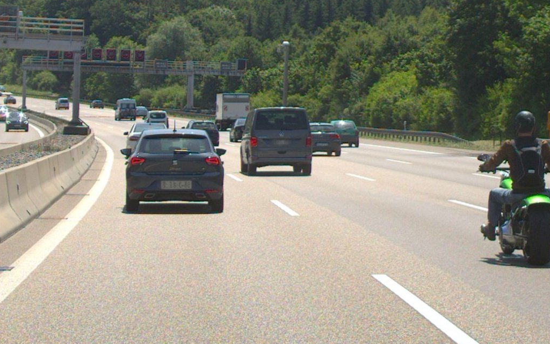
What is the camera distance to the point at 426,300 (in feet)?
51.3

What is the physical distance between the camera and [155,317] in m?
14.3

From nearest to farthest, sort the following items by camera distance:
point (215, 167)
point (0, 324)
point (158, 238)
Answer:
point (0, 324) < point (158, 238) < point (215, 167)

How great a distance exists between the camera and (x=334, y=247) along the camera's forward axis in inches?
867

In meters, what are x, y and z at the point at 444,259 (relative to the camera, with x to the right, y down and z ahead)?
(1.86, 0.96, 20.28)

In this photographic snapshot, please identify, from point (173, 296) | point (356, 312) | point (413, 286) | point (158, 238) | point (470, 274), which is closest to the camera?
point (356, 312)

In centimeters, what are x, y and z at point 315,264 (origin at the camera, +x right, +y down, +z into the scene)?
(43, 98, 1961)

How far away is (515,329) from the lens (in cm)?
1356

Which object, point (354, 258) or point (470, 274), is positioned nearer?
point (470, 274)

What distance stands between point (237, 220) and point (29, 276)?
10.4 meters

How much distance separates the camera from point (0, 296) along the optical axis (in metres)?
15.8

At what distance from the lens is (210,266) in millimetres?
19089

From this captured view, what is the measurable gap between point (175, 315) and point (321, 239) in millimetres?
9404

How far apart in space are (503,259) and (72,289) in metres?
5.57

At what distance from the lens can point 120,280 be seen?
17.4 meters

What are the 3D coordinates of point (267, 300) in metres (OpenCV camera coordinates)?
(-0.06, 1.07, 15.56)

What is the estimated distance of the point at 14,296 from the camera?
15863 mm

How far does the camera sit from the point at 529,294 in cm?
1621

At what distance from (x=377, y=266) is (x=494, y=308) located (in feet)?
13.7

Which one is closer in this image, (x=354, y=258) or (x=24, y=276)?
(x=24, y=276)

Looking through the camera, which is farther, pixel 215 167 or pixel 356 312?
pixel 215 167

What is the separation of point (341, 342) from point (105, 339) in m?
1.66

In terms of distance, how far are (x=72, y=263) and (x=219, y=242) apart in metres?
3.63
